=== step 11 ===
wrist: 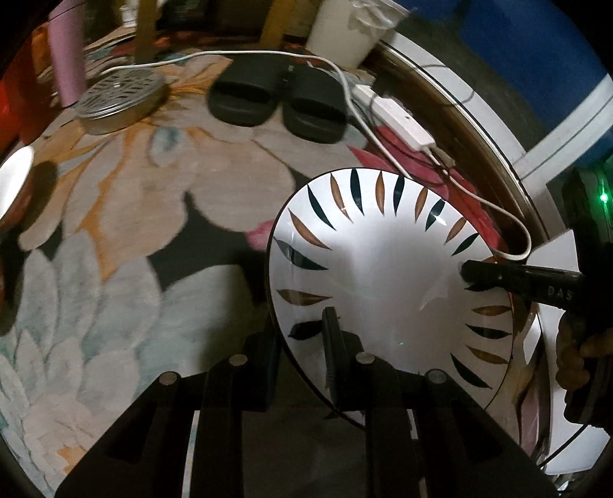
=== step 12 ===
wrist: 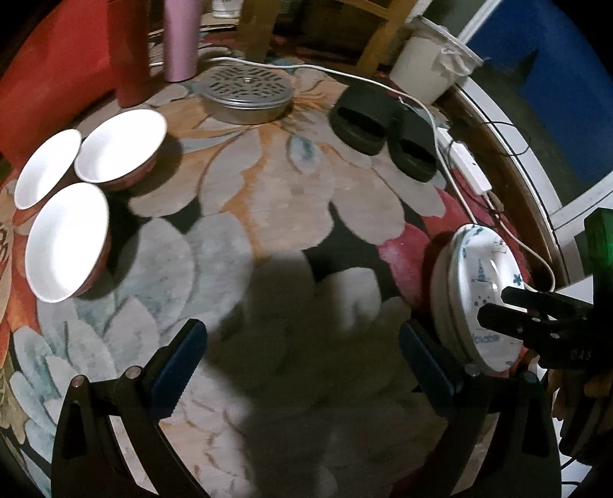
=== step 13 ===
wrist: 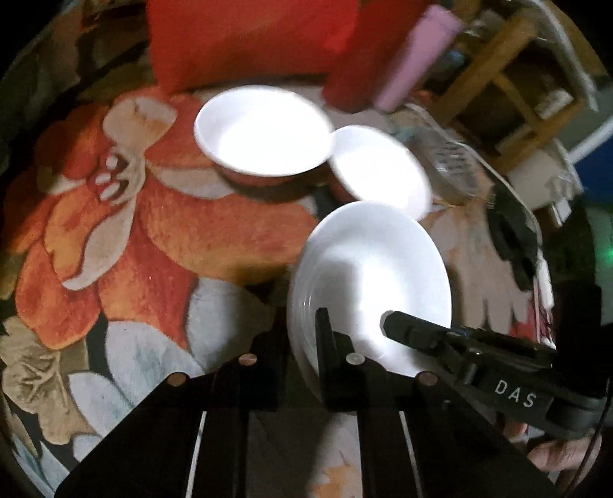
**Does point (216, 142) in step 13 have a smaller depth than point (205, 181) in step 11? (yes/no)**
Yes.

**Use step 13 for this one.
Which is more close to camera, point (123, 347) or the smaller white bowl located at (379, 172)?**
point (123, 347)

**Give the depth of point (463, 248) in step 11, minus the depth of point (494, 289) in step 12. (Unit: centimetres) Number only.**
-7.0

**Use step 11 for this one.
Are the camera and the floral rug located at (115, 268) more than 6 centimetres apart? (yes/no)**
Yes.

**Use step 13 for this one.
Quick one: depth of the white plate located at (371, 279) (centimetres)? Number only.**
15.1

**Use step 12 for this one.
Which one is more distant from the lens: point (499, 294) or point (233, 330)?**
point (499, 294)

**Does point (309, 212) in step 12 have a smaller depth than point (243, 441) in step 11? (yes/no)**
No.

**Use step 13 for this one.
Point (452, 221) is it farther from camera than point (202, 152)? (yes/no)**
Yes.

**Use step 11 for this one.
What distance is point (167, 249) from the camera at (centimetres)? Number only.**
17.2

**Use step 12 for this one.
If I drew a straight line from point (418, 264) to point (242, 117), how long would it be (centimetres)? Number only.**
29.2

